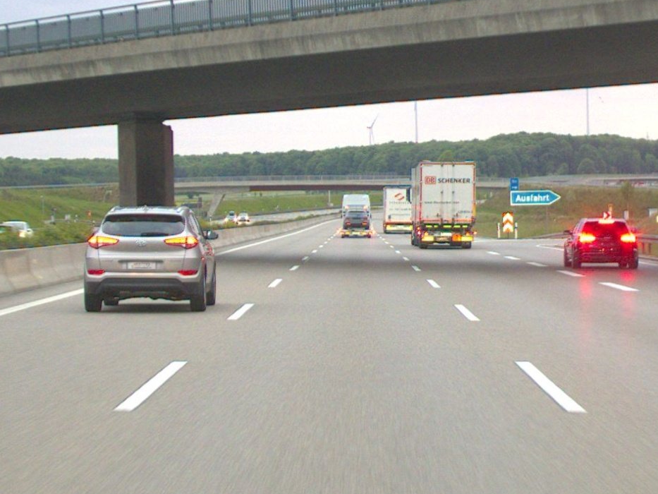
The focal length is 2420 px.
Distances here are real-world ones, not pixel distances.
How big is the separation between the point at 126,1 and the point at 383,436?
65.0 m

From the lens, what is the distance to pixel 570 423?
56.0 ft

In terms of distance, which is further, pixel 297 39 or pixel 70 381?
pixel 297 39

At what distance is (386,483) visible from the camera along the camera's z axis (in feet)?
43.8

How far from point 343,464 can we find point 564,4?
48.9 metres

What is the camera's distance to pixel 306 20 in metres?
71.6

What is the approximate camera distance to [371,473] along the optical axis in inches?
547

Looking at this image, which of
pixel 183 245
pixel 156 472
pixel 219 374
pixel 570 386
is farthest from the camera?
pixel 183 245

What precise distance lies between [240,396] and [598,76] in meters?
53.5

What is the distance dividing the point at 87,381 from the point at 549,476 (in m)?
7.75

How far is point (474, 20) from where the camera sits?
2571 inches

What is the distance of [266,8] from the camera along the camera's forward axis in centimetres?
7360

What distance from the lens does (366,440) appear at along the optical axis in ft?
51.6

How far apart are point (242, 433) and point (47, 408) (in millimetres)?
2527

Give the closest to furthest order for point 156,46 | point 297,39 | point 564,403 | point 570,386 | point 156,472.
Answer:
point 156,472, point 564,403, point 570,386, point 297,39, point 156,46

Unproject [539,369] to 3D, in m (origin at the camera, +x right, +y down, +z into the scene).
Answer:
(2.00, 1.16, 22.97)

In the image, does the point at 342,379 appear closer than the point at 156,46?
Yes

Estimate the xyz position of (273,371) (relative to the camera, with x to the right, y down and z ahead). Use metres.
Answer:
(-0.50, 1.14, 22.22)

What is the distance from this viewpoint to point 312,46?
71.6 m

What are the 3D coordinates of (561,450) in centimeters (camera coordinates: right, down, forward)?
(146, 127, 1520)

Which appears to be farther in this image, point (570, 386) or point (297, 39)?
point (297, 39)

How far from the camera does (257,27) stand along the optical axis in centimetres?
7357

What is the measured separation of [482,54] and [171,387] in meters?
51.5
